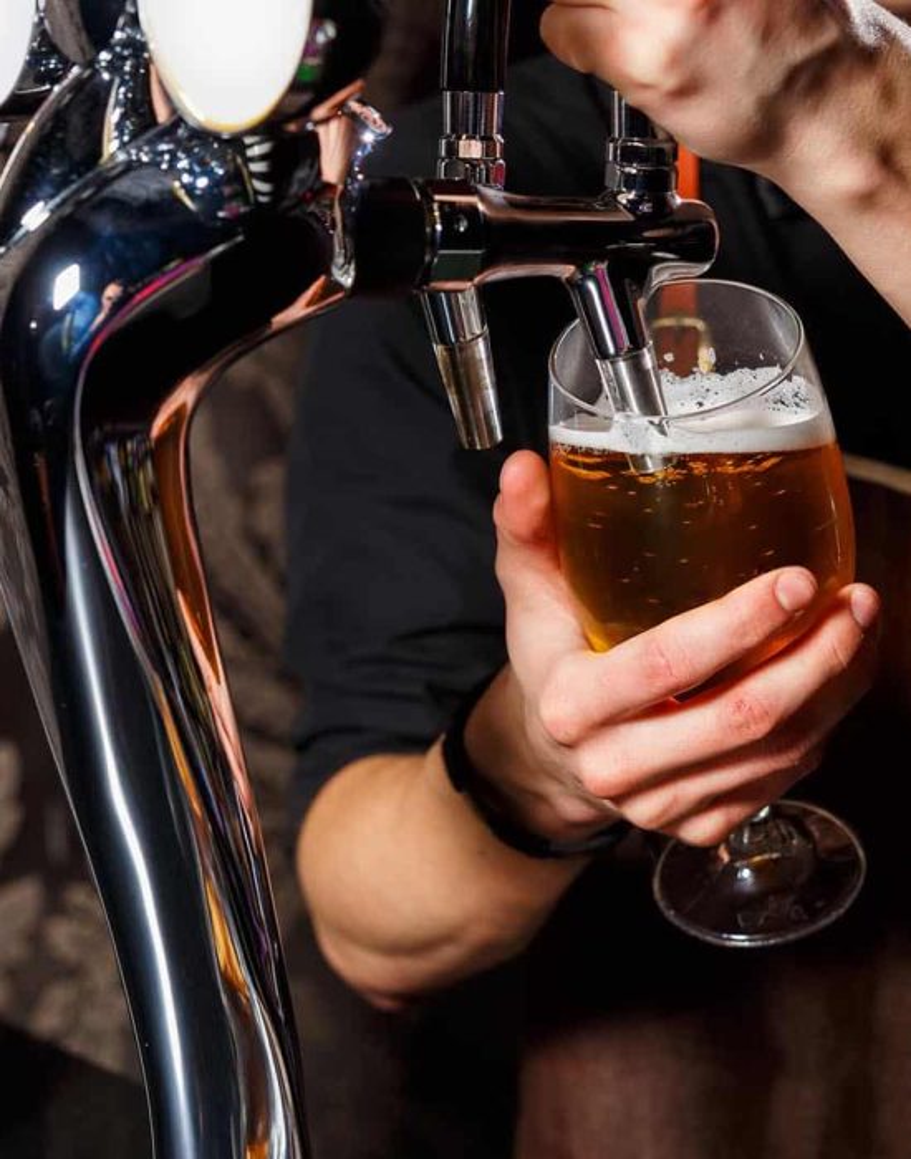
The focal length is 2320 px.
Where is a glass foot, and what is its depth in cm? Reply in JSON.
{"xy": [764, 878], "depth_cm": 73.7}
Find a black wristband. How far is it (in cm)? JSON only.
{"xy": [496, 815], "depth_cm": 77.7}
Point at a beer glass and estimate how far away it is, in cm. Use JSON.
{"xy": [709, 543], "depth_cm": 56.6}
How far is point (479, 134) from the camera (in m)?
0.46
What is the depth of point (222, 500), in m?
1.04
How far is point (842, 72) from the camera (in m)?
0.57
